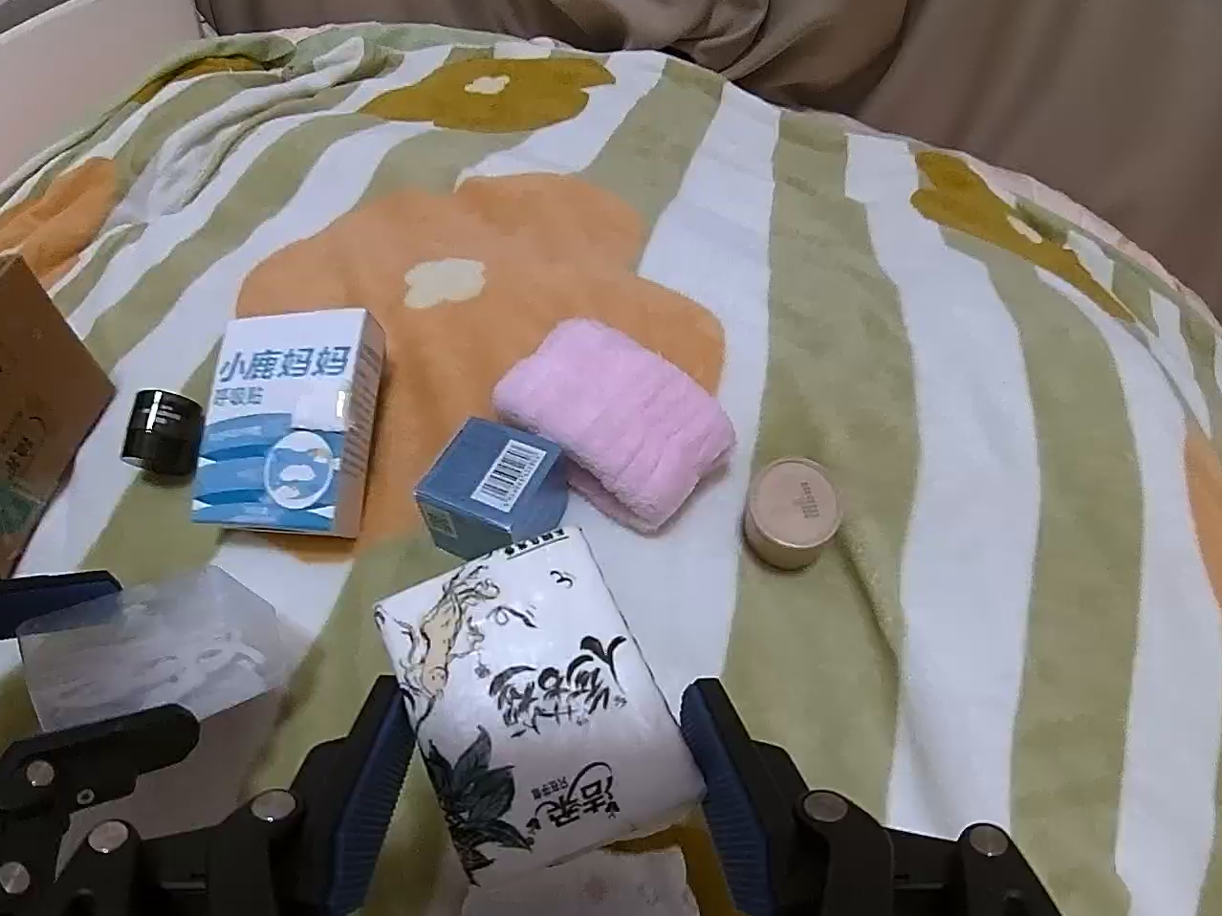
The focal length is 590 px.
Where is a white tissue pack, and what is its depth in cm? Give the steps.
Position in the image: (551, 747)
Endpoints: (419, 750), (645, 663)
Span in the image = √((645 - 419)² + (750 - 663)²) = 242 px
Real span ≈ 4.4 cm
Distance from the camera = focal length · real span / span in the image = 590 · 4.4 / 242 = 10.7 cm
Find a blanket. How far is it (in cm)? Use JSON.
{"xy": [1045, 630], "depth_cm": 17.4}
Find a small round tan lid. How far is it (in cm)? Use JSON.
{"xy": [790, 505], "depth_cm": 18.9}
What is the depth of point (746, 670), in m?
0.182
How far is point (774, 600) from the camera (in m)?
0.195
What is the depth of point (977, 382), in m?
0.208
